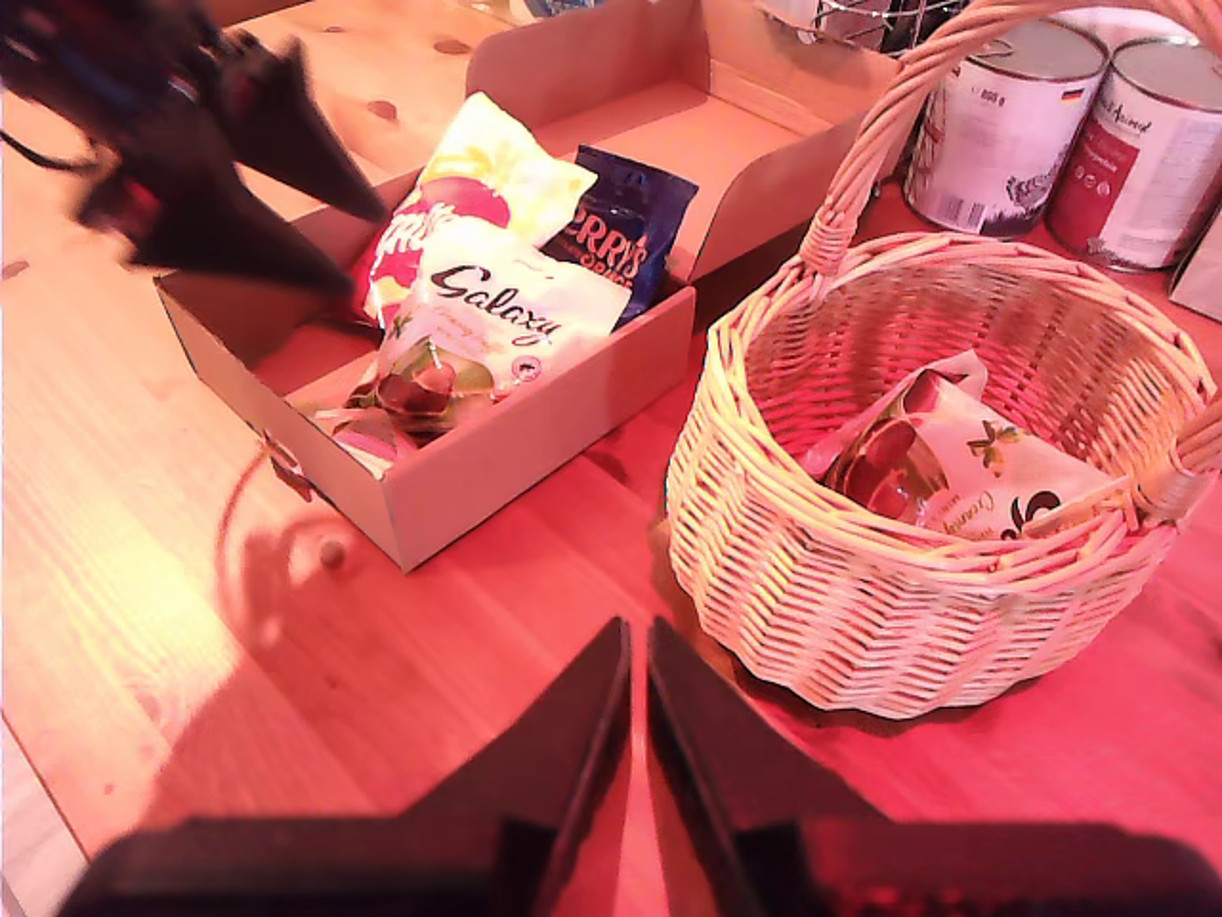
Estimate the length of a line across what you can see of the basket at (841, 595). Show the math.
Real size: about 18.1 cm
Edge pixels: (798, 251), (1181, 529)
Size in the image = sqrt((1181 - 798)^2 + (529 - 251)^2) = 473 px
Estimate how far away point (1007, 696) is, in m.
0.372
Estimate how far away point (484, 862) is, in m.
0.054
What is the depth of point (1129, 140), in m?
0.542
